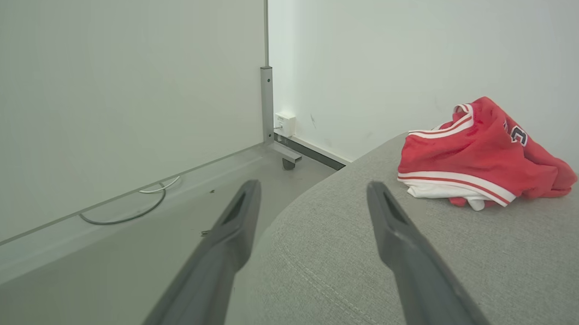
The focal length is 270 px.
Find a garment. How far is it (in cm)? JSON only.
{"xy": [474, 162], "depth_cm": 31.7}
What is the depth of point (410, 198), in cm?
36.1
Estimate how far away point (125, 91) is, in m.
0.661
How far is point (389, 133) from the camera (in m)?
0.861
